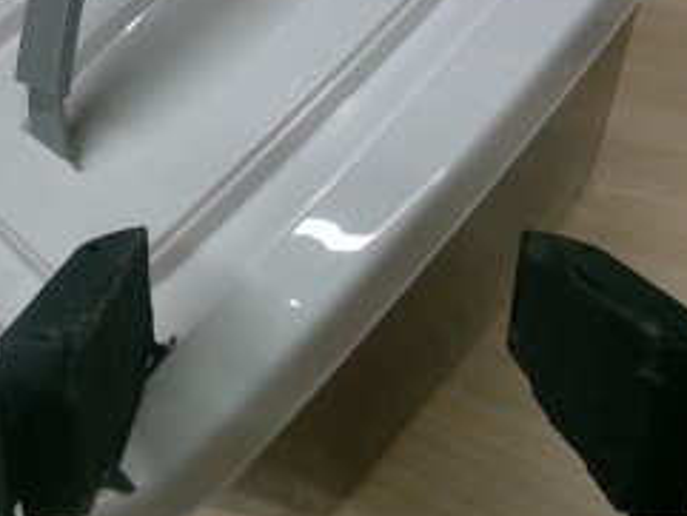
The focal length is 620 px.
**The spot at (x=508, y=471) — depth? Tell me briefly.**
Close to 20.9 cm.

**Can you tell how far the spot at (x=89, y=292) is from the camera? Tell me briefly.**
7.6 cm, roughly.

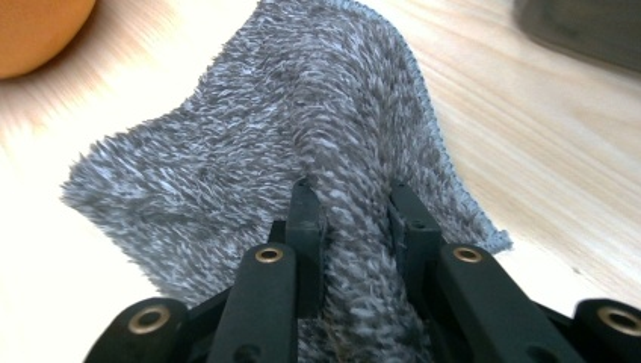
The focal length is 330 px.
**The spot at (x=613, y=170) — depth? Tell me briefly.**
Close to 12.7 cm.

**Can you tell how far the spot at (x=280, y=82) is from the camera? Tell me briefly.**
15.0 cm, roughly.

